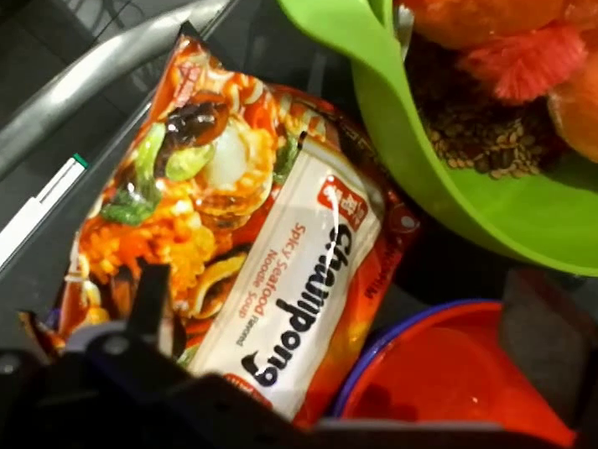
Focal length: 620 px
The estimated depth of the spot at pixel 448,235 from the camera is 0.315 metres.
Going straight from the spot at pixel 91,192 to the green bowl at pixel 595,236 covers 0.217 metres.
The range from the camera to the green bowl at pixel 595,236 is 0.280 metres.
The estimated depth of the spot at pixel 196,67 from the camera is 0.245 metres.
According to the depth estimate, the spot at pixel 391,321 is 0.307 metres from the camera.
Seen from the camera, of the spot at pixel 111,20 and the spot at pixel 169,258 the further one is the spot at pixel 111,20.
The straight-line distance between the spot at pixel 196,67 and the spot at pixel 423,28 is 0.091 metres.
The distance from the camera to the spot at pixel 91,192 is 0.255 metres.
